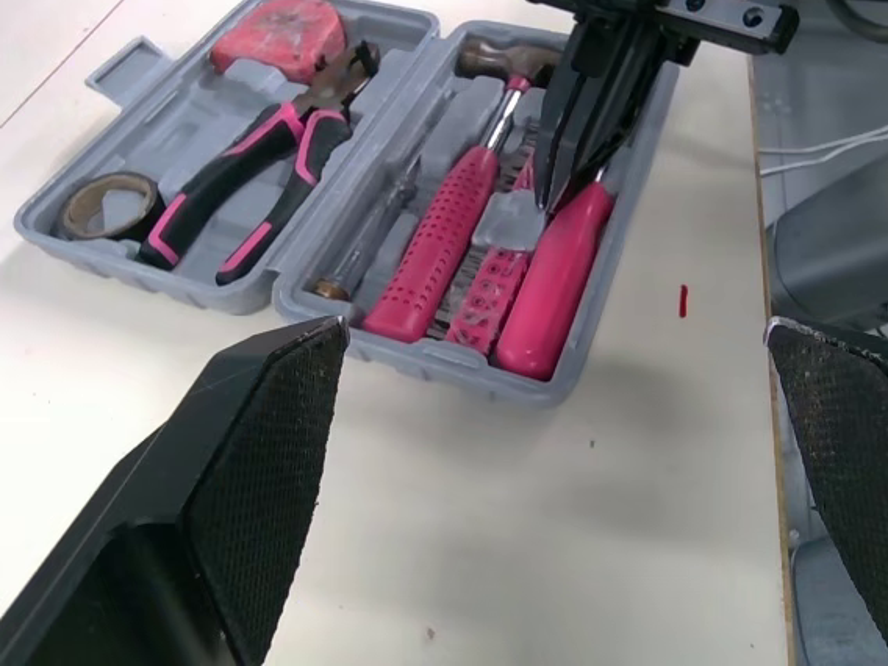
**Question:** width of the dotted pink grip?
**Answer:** 0.022 m

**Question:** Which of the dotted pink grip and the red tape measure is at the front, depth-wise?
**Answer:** the dotted pink grip

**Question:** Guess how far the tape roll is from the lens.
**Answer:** 0.270 m

